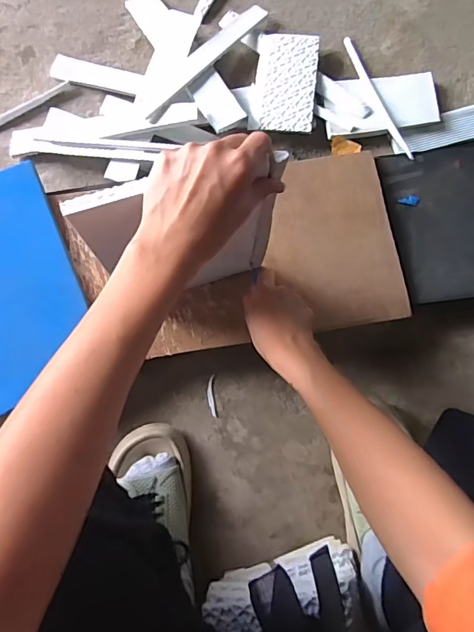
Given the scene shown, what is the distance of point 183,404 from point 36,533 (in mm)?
426

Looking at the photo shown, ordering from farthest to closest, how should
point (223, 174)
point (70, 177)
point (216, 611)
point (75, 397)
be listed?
point (70, 177) > point (216, 611) > point (223, 174) > point (75, 397)

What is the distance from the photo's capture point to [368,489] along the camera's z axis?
0.368 m

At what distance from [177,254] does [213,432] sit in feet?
1.356

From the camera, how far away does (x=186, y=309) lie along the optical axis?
0.604 meters

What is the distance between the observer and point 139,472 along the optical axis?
61.3 cm

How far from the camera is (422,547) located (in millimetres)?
329

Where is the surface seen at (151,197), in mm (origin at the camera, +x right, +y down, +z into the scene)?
(-59, -83, 311)

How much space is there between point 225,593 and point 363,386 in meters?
0.293

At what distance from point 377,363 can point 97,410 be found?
1.598ft

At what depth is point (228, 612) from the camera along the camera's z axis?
1.782ft

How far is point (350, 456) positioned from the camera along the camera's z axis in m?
0.381

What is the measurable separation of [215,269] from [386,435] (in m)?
0.276

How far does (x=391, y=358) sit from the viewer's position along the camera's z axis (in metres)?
0.667

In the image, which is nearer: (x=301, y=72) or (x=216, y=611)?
(x=216, y=611)

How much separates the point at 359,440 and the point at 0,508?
246mm

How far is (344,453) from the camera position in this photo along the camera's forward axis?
1.274 feet

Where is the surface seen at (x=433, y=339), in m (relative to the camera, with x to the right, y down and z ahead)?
(0.266, 0.024, 0.662)

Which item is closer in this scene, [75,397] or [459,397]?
[75,397]

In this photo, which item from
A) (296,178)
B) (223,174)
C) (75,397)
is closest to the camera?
(75,397)

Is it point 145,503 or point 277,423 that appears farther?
point 277,423

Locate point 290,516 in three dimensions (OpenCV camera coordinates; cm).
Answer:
(6.7, 24.6, 66.1)

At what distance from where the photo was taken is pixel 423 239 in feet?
2.062
